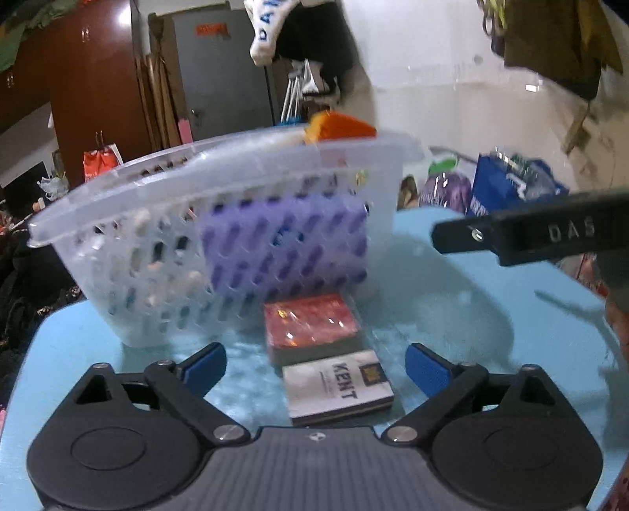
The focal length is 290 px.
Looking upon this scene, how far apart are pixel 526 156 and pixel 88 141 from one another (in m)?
2.597

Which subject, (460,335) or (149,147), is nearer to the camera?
(460,335)

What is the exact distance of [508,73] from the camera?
1.664ft

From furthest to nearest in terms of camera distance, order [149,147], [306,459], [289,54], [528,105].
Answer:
[149,147] > [289,54] > [528,105] > [306,459]

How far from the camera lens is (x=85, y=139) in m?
1.526

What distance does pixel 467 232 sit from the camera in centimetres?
13.4

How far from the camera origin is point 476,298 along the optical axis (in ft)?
0.746

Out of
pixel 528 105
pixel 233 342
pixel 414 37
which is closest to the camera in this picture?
pixel 233 342

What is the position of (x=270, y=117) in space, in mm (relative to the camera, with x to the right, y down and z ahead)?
(-412, -1499, 2398)

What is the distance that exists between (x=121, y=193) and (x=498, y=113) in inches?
34.91

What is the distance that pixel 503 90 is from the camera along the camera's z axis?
0.550 m

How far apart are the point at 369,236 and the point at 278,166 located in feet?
0.284

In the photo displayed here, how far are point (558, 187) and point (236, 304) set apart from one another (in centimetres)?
75.1

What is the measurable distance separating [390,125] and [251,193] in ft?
3.704

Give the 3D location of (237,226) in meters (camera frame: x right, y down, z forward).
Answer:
(-0.045, -0.031, 0.165)

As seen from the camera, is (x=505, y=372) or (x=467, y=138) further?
(x=467, y=138)

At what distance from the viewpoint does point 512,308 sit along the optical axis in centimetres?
21.1

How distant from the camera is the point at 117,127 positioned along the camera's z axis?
1613 mm

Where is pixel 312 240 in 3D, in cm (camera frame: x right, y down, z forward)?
(-0.2, -2.4, 18.5)

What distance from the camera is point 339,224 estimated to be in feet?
0.600

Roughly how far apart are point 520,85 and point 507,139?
0.171 meters

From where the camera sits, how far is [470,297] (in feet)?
0.753

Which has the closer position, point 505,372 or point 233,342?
point 505,372
